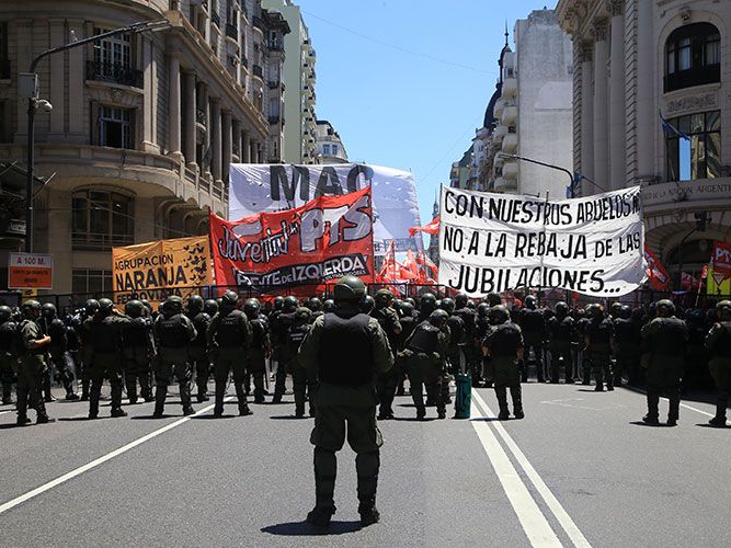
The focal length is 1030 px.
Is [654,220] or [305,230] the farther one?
[654,220]

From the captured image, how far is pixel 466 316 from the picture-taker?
19288mm

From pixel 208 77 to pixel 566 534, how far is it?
46542mm

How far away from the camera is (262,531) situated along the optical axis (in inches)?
280

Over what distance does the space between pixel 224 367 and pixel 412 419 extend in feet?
9.58

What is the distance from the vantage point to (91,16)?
38.4 m

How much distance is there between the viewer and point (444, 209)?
69.8 ft

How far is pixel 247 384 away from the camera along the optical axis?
1748 cm

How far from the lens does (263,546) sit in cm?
666

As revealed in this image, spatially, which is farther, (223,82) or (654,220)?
(223,82)

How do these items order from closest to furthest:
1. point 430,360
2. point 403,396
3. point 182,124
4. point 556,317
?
point 430,360 → point 403,396 → point 556,317 → point 182,124

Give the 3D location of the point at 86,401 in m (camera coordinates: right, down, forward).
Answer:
(-5.02, 2.29, 18.37)

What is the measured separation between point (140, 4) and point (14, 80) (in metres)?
5.66

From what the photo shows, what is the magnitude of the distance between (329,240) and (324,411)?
1383cm

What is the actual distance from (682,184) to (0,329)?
29.0m

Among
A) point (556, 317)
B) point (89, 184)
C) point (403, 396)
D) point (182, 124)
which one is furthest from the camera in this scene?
point (182, 124)

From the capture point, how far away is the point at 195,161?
4879cm

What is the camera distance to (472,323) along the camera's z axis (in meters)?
19.6

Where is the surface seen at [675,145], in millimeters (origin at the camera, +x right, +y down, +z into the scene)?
(12107, -5027, 40201)

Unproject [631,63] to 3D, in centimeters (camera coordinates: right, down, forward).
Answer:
(1106, -876, 4275)

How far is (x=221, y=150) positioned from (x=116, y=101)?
1704cm

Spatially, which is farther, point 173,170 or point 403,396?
point 173,170

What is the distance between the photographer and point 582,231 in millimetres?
21881
